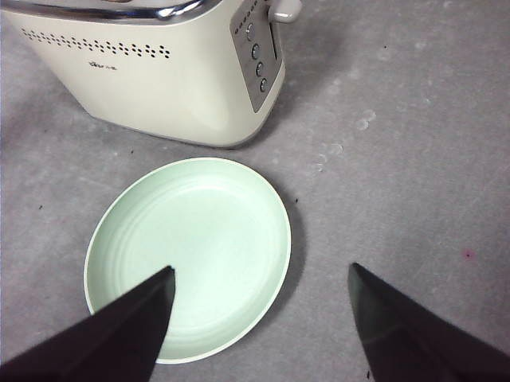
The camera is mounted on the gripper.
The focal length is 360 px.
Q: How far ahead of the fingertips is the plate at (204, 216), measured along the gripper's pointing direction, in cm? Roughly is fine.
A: Close to 24 cm.
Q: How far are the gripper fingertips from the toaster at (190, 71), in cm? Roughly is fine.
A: 23 cm, roughly.
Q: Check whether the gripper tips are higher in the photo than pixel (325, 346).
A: Yes.
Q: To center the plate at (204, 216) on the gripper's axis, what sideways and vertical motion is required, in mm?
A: Aligning the claw with the plate at (204, 216) in the gripper's frame takes 60 mm left and 90 mm down.
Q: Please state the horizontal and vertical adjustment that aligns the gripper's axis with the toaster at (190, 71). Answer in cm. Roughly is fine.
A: Move the gripper 6 cm left and 6 cm up.
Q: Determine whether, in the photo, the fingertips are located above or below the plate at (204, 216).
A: The fingertips appear below the plate at (204, 216) in the photo.
